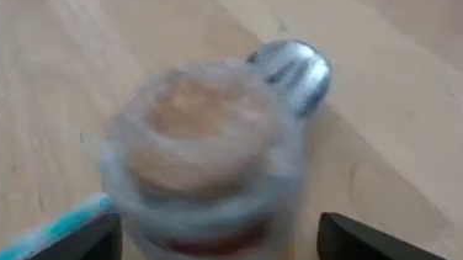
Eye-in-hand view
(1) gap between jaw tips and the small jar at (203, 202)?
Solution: 0.030 m
